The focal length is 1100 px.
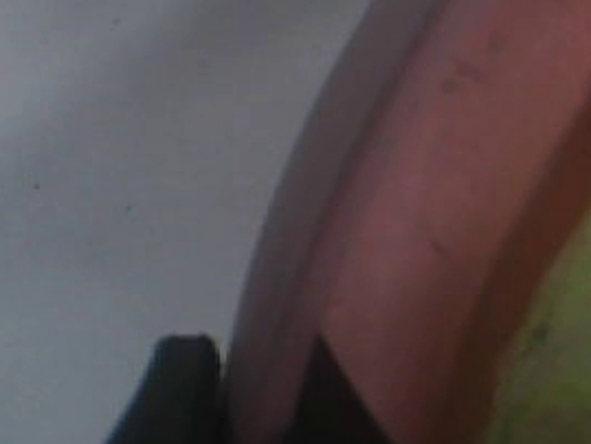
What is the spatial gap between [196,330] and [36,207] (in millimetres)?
52

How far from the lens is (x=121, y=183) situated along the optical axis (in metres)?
0.246

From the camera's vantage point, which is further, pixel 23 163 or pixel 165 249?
pixel 165 249

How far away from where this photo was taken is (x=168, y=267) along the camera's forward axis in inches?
10.14

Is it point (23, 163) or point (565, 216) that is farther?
point (23, 163)

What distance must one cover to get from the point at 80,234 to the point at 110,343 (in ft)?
0.096

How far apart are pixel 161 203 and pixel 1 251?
0.123ft

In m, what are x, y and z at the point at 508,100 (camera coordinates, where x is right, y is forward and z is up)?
(0.022, 0.116, 0.013)

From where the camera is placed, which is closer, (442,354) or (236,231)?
(442,354)

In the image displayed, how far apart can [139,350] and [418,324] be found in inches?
5.92

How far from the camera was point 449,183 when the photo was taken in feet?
0.385

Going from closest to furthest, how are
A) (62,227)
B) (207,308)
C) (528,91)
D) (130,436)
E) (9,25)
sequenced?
(130,436) → (528,91) → (9,25) → (62,227) → (207,308)

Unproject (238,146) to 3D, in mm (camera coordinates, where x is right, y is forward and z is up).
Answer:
(-13, 253, 18)

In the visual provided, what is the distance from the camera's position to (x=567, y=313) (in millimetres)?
122

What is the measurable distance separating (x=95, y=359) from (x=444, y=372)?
0.488 ft

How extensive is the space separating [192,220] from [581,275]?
0.145 m

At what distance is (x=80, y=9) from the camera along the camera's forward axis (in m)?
0.227

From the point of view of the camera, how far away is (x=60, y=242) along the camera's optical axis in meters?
0.245

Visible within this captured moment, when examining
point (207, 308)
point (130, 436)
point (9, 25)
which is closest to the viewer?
point (130, 436)

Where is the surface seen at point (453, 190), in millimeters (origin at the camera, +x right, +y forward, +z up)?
(17, 118, 3)

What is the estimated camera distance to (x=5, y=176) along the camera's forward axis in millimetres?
235

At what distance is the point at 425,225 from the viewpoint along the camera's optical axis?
0.119 m

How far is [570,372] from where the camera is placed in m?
0.123
